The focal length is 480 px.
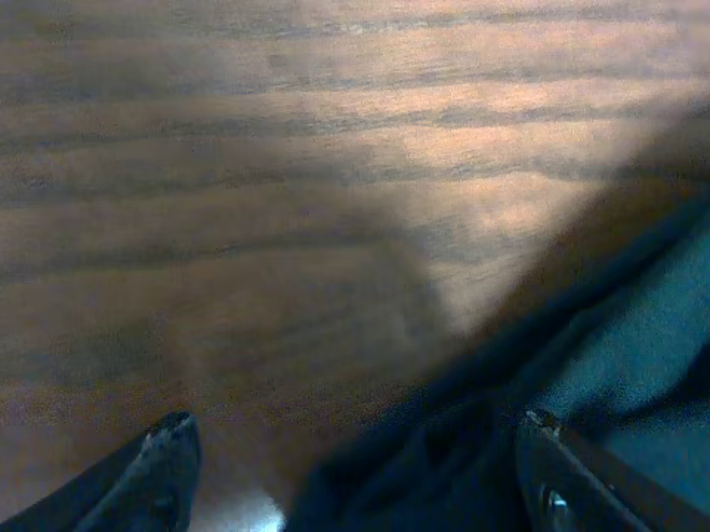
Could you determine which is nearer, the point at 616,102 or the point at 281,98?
the point at 281,98

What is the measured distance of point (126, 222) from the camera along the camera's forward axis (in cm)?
9.8

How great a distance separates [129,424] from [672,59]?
0.183 metres

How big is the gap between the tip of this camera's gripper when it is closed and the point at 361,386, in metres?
0.017

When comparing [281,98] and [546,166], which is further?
[546,166]

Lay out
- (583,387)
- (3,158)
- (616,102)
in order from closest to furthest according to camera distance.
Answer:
(3,158), (583,387), (616,102)

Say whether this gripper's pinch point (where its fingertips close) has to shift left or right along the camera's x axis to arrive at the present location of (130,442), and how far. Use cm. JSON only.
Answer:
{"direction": "left", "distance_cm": 3.6}

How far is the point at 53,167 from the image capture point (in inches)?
3.73

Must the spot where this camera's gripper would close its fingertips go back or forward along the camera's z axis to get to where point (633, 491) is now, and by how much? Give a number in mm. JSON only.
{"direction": "back", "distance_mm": 34}

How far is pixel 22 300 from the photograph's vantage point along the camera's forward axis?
9.2 cm

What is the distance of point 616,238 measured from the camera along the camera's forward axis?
0.452 ft

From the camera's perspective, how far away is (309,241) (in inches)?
4.32

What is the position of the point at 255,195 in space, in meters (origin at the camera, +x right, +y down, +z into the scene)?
(-0.022, -0.016, 0.107)

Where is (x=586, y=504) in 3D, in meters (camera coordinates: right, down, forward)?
(0.034, 0.035, 0.069)

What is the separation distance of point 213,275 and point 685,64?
160 mm

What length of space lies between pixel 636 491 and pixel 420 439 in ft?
0.181

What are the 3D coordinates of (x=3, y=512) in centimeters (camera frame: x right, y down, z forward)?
(-6.5, 4.6, 8.9)

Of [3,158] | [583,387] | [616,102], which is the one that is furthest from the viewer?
[616,102]

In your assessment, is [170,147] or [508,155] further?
[508,155]

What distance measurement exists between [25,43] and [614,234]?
15.1 cm

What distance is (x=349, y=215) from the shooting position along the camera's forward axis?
113 mm

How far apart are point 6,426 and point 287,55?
0.314 feet

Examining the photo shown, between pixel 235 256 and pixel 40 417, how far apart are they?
48 mm

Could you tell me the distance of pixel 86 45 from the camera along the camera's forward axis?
0.322ft

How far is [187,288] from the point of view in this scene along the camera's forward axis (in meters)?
0.101

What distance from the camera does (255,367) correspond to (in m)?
0.104

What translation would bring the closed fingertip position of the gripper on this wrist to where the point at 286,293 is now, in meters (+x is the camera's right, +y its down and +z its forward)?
(-0.015, -0.028, 0.012)
